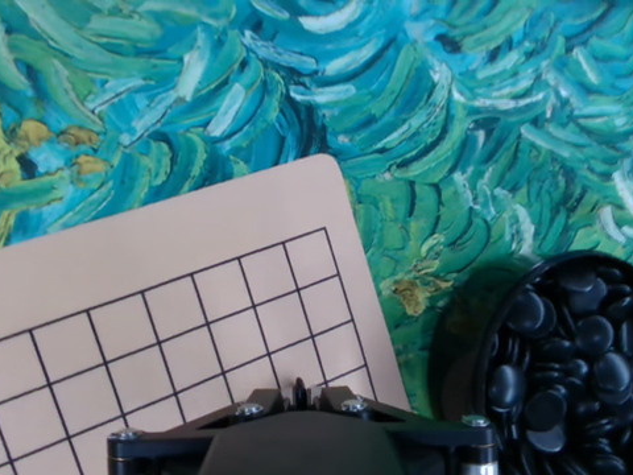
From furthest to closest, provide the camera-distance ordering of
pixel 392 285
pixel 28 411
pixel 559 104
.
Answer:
1. pixel 559 104
2. pixel 392 285
3. pixel 28 411

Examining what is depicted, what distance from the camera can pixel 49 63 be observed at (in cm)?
24.5

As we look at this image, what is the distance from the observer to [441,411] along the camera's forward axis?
0.308 m

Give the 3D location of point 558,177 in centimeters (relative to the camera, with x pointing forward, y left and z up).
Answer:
(34.2, -13.7, 3.4)

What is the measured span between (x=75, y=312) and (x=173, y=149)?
0.081 m

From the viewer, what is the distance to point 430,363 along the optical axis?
312 mm

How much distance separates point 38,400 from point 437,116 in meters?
0.231

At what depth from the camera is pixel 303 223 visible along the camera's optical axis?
0.286 meters

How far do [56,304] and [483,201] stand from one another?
0.720 feet

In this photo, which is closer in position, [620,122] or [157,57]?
[157,57]

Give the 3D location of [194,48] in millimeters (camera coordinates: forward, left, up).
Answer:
(267, 54, 84)

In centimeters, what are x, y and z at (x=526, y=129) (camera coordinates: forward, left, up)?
(33.6, -11.7, 6.0)

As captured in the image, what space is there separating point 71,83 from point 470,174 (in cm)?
20.1

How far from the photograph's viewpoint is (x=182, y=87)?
0.869 feet

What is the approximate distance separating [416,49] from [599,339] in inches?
6.93

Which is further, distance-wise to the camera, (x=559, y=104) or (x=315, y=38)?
(x=559, y=104)

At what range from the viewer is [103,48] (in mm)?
253

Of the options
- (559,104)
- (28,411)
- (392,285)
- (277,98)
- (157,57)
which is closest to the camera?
(28,411)

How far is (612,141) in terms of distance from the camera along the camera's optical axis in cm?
36.1

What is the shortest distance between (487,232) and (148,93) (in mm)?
189

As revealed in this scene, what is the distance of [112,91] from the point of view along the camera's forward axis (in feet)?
0.832

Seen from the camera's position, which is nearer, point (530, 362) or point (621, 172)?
point (530, 362)

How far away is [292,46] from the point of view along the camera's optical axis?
0.284 metres
